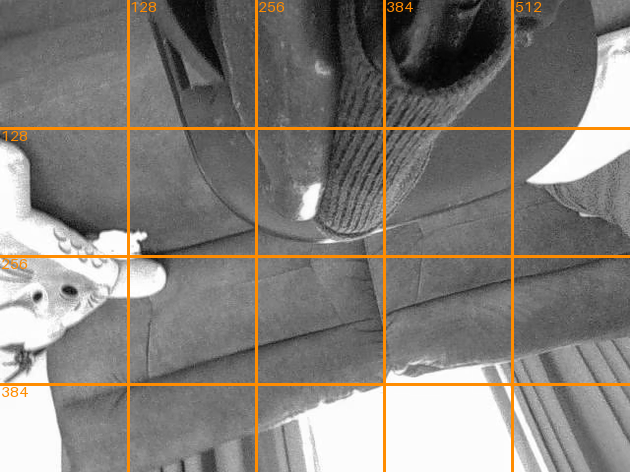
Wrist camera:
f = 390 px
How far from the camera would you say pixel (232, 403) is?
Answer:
I'd estimate 39.1in.
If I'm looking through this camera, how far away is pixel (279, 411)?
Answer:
Roughly 40.2in from the viewpoint.
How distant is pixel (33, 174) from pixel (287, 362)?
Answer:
It's about 26.8in.
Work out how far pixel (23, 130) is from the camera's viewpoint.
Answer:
Pixel (23, 130) sits about 23.3in away.
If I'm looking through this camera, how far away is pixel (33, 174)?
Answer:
Around 25.3in.
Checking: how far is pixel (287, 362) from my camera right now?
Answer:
It's roughly 39.7in from the lens.
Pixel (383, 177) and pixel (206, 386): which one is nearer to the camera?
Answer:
pixel (383, 177)
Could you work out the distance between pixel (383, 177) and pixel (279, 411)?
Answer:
Roughly 41.7in in a straight line.
